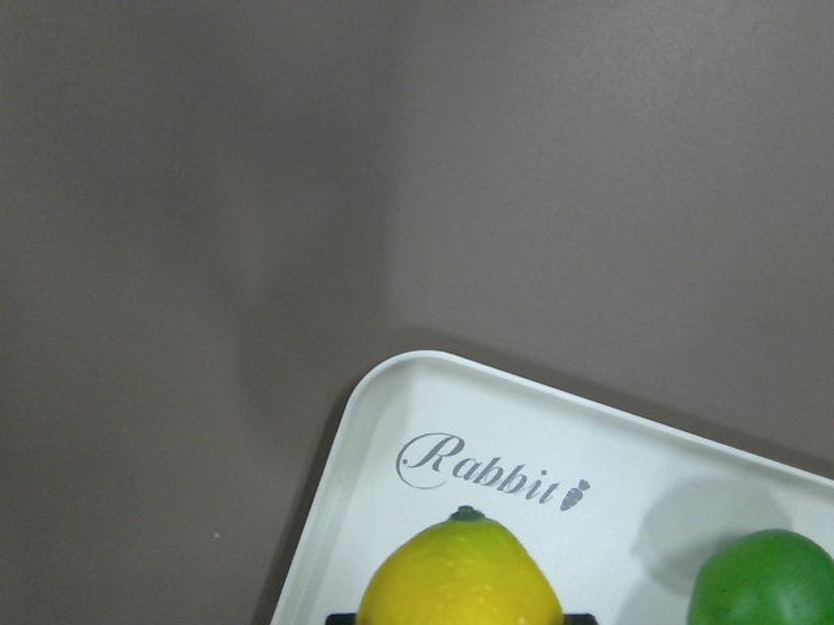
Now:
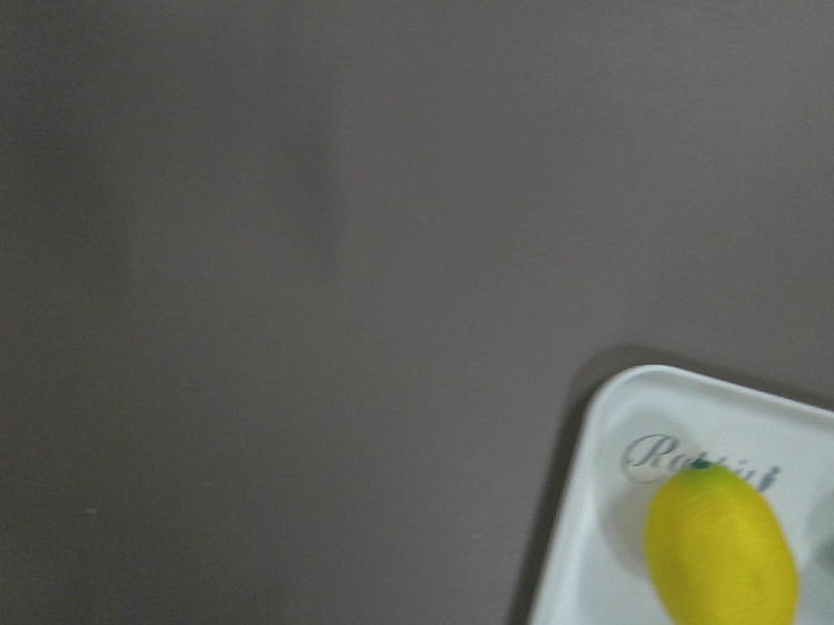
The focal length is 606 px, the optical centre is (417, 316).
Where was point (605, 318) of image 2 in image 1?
[376, 292]
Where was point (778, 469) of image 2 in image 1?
[588, 483]
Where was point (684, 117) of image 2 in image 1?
[476, 61]
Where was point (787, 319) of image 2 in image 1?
[603, 307]
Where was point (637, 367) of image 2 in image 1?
[404, 351]
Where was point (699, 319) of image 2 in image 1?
[492, 301]
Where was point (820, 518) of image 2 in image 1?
[642, 546]
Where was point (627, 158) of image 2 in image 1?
[405, 105]
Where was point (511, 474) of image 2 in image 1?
[261, 468]
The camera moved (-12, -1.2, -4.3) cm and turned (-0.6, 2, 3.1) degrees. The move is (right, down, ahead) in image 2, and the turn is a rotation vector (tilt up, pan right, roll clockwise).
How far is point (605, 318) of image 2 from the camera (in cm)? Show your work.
Match in image 1: (376, 292)
Lens distortion: small
With the camera's turn undone = (376, 292) rotated by (0.6, -2, -3.1) degrees = (353, 288)
Disparity in x = 353 - 605 = -252 px
Pixels from centre = 353 - 417 = -64 px
Depth = (focal length * move right - pixels from centre * move ahead) / disparity = (606 * (-12) - (-64) * (-4.3)) / (-252) = (-7272 - 275.2) / (-252) = -7547.2 / (-252) = 29.9 cm
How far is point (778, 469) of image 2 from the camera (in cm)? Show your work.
Match in image 1: (588, 483)
Lens distortion: small
With the camera's turn undone = (588, 483) rotated by (0.6, -2, -3.1) degrees = (573, 466)
Disparity in x = 573 - 778 = -205 px
Pixels from centre = 573 - 417 = 156 px
Depth = (focal length * move right - pixels from centre * move ahead) / disparity = (606 * (-12) - 156 * (-4.3)) / (-205) = (-7272 - (-670.8)) / (-205) = -6601.2 / (-205) = 32.2 cm
